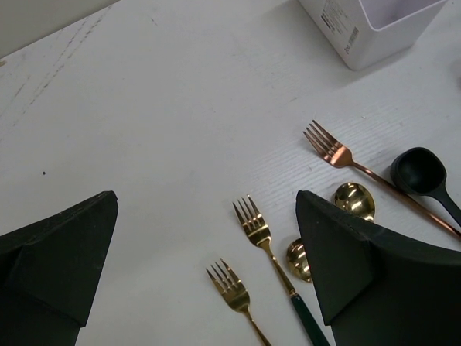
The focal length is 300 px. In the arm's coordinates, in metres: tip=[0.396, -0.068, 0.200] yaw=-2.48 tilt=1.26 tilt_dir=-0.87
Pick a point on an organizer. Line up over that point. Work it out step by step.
Organizer: at (360, 9)
Going straight down, the gripper lands at: (234, 242)
Error right in the image ≈ 0.140 m
Error up in the image ≈ 0.213 m
Image right, in the arm's axes = (cos(yaw), sin(yaw)) = (cos(-2.48), sin(-2.48)) = (-0.789, -0.614)
Image up, in the arm's axes = (-sin(yaw), cos(yaw)) = (0.614, -0.789)
Move = error right · image right + error up · image up = 0.140 · (-0.789, -0.614) + 0.213 · (0.614, -0.789) = (0.020, -0.254) m
Goal = tip + move = (0.396, -0.068) + (0.020, -0.254) = (0.416, -0.322) m
Distance to move = √(0.020² + (-0.254)²) = 0.255 m
Lined up before moving (within 0.02 m)? 0.255 ≥ 0.02, so no
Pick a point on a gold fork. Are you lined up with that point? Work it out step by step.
Gold fork: at (334, 152)
Going straight down, the gripper lands at: (234, 242)
Error right in the image ≈ 0.114 m
Error up in the image ≈ 0.093 m
Image right, in the arm's axes = (cos(yaw), sin(yaw)) = (cos(-2.48), sin(-2.48)) = (-0.789, -0.614)
Image up, in the arm's axes = (-sin(yaw), cos(yaw)) = (0.614, -0.789)
Move = error right · image right + error up · image up = 0.114 · (-0.789, -0.614) + 0.093 · (0.614, -0.789) = (-0.033, -0.143) m
Goal = tip + move = (0.396, -0.068) + (-0.033, -0.143) = (0.363, -0.211) m
Distance to move = √((-0.033)² + (-0.143)²) = 0.147 m
Lined up (within 0.02 m)? 0.147 ≥ 0.02, so no
